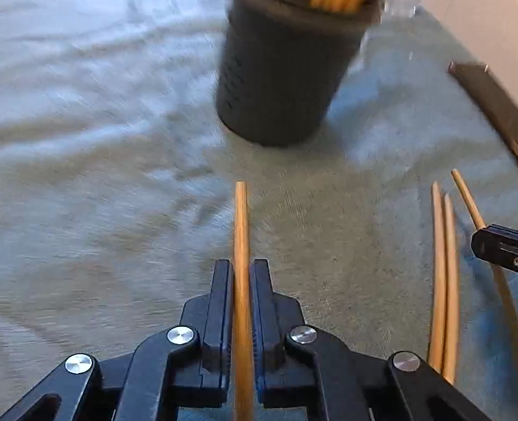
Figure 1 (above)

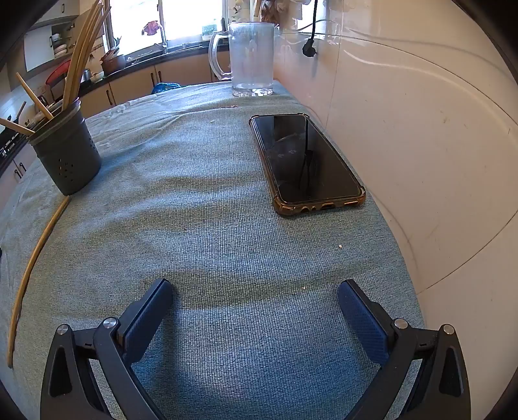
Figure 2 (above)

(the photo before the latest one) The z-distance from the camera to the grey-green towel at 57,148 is 171 mm.
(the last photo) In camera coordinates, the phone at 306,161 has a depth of 169 mm.
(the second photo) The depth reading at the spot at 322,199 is 143 mm.
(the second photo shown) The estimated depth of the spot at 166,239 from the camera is 131 mm.
